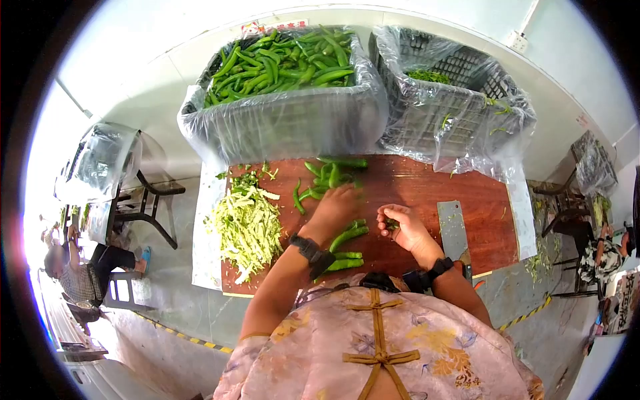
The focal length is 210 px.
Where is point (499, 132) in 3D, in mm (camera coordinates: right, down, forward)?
(498, -244, 450)

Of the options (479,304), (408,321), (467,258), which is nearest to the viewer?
(408,321)

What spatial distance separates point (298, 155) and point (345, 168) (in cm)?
13.8

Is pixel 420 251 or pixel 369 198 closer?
pixel 420 251

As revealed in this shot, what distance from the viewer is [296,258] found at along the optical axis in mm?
370

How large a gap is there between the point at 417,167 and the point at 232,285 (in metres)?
0.643

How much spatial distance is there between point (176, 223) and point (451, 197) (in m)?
1.704

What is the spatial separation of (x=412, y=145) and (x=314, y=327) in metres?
0.563

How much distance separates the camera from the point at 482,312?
0.936 feet

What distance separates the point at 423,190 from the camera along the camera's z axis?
57.5 centimetres

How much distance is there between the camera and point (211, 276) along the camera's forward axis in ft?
1.620

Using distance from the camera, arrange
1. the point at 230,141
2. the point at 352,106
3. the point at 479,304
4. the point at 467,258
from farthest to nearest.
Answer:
the point at 467,258
the point at 230,141
the point at 352,106
the point at 479,304

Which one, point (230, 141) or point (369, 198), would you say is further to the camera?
point (369, 198)

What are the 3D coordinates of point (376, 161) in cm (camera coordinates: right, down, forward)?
(11.3, -14.8, 58.7)

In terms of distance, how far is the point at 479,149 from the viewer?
21.24 inches

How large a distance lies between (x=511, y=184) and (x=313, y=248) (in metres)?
0.743

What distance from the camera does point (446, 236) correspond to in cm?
53.1

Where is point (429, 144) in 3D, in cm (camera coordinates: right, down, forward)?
(29.4, -21.7, 58.9)

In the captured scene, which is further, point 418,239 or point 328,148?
point 328,148

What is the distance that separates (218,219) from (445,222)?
25.08 inches

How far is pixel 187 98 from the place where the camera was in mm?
351

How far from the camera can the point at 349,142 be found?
1.679ft

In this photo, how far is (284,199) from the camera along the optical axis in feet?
1.820
